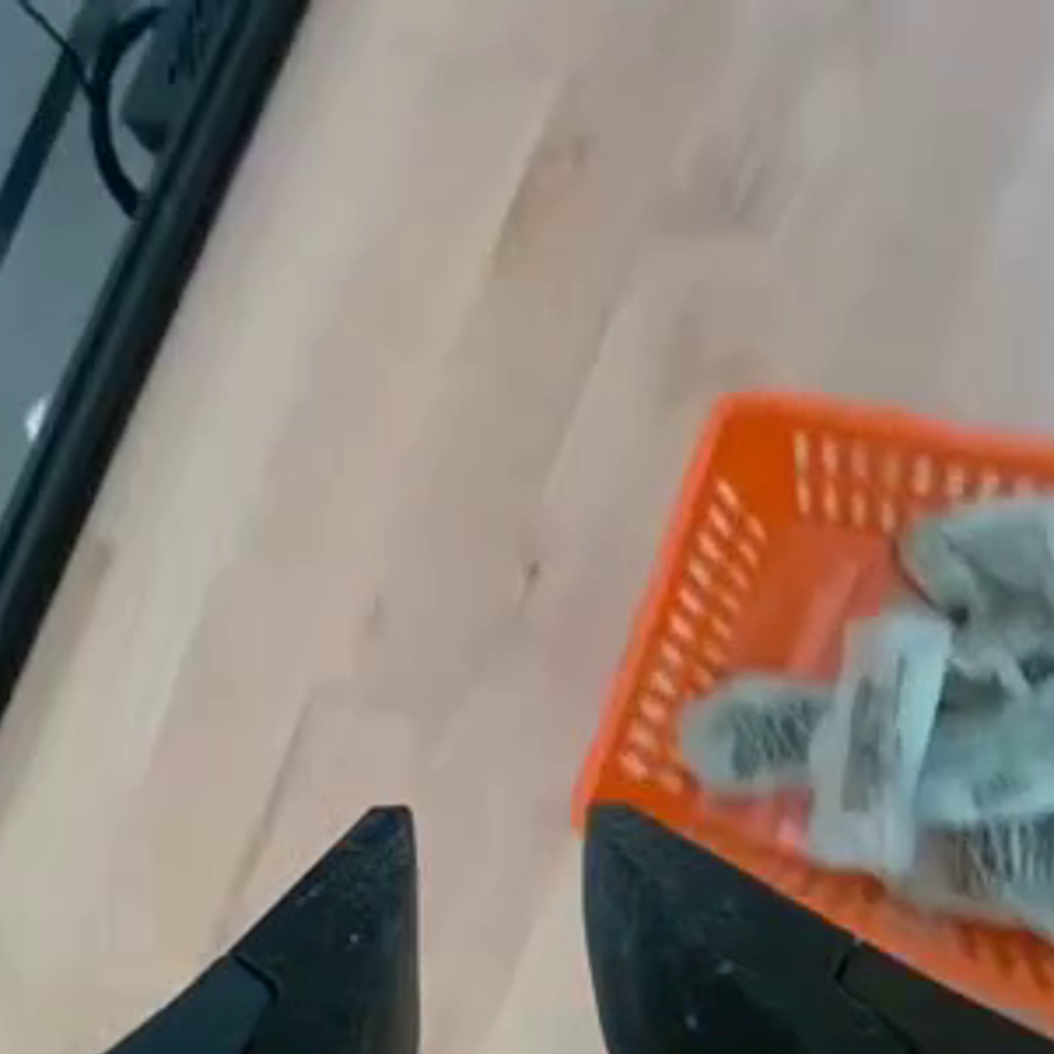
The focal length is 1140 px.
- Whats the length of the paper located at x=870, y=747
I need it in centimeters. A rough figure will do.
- I make the paper located at x=870, y=747 about 6 centimeters.
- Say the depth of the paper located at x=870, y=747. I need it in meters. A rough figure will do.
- That's 0.26 meters.
